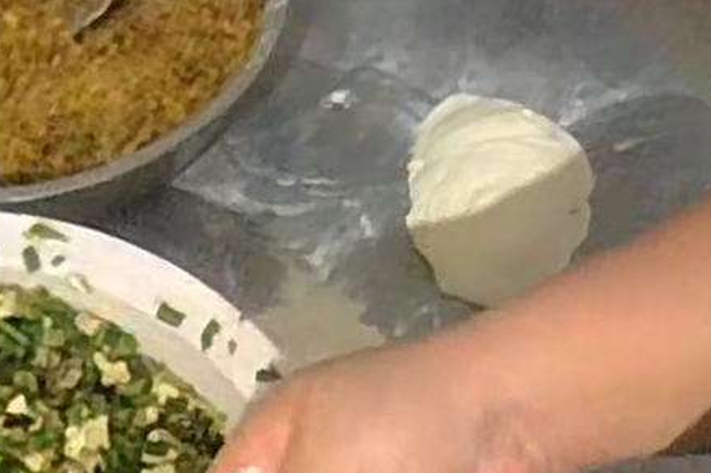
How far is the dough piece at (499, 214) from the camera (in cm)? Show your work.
Opposite edges: (494, 98), (494, 307)
Real size ≈ 12.0 cm
Size in pixels = 307 − 98 = 209 px
Focal length ≈ 1140 px
Depth = focal length × real size / size in pixels = 1140 × 12.0 / 209 = 65.5 cm
